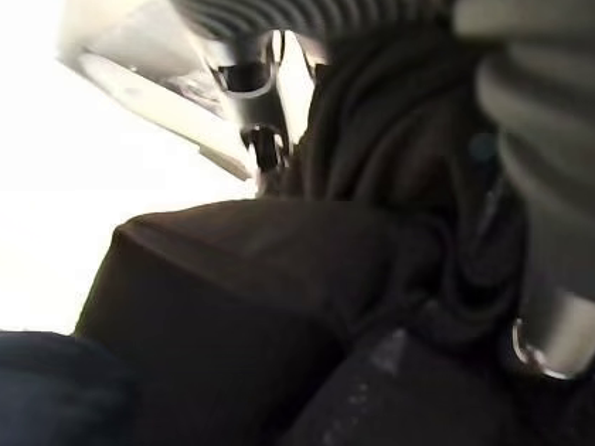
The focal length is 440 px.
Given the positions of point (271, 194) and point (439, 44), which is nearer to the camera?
point (439, 44)

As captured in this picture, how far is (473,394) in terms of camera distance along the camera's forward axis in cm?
8.6

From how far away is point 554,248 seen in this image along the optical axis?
63 mm

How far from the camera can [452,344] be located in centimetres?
8.8

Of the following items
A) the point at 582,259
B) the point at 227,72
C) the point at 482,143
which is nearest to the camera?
the point at 582,259

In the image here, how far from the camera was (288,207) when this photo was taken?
0.096 m

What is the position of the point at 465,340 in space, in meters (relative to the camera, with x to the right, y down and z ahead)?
(0.035, 0.024, 0.086)

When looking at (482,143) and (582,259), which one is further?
(482,143)

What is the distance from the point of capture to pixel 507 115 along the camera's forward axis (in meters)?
0.057

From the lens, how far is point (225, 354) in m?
0.093

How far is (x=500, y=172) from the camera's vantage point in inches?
3.18

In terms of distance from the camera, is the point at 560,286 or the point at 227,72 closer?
the point at 560,286

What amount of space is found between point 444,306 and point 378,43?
0.053m

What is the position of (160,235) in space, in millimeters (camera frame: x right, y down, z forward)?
(-28, 3, 98)

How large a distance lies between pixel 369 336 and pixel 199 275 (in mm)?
38

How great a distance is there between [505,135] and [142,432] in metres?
0.088

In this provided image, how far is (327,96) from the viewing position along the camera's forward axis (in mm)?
96

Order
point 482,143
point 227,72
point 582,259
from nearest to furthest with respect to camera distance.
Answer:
point 582,259
point 482,143
point 227,72

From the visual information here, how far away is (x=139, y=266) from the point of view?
0.098 metres

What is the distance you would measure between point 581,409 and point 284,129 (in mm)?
107

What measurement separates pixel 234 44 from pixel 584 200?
0.080 meters

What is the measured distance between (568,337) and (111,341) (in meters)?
0.090

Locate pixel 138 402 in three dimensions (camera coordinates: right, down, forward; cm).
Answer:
(-3.3, 3.7, 9.2)
